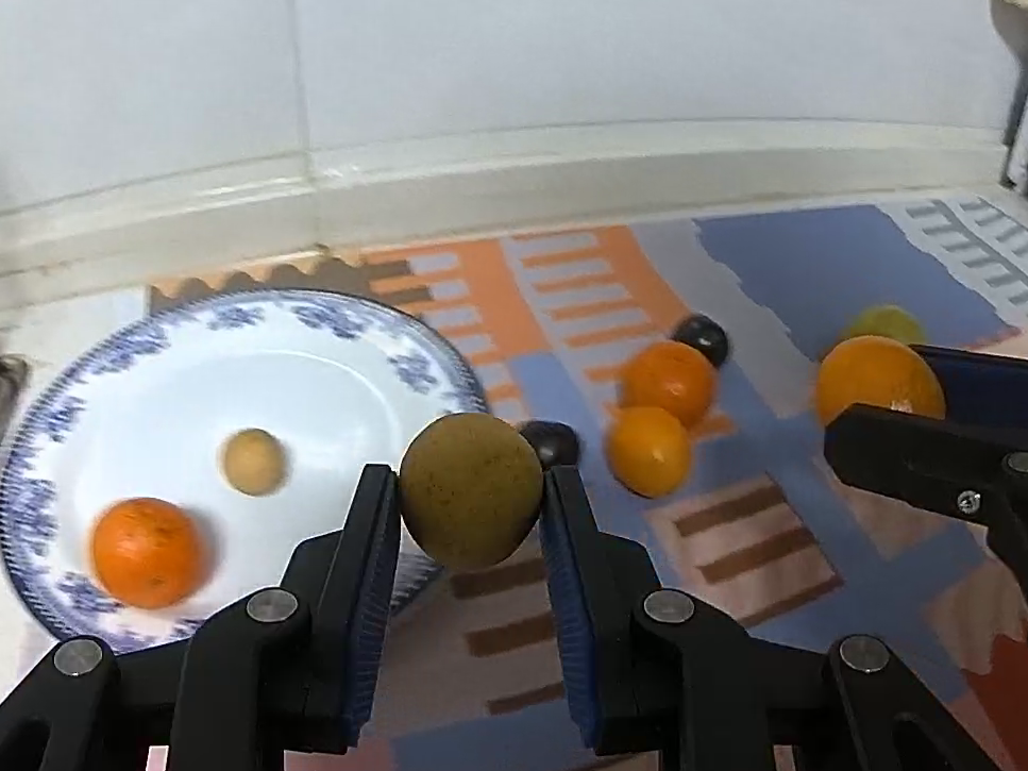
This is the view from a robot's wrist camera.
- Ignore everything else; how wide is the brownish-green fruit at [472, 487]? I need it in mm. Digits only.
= 26
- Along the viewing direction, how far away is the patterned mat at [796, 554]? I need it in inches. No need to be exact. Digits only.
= 9
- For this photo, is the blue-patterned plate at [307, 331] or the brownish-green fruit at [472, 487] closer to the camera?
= brownish-green fruit
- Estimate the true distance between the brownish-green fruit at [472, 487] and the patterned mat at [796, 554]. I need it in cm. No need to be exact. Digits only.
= 18
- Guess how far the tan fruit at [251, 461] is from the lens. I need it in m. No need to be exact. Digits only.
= 0.23
